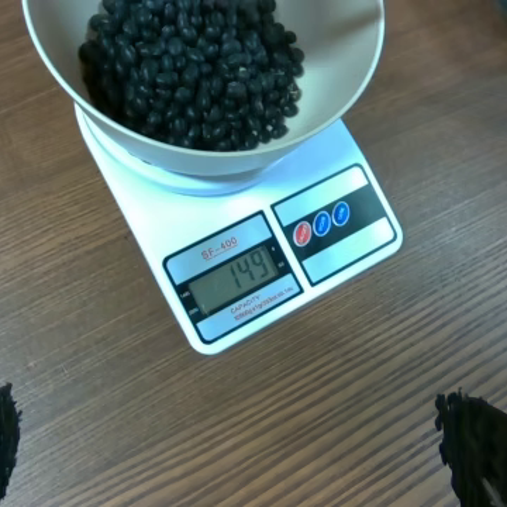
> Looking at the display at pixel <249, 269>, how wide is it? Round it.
0.02 m
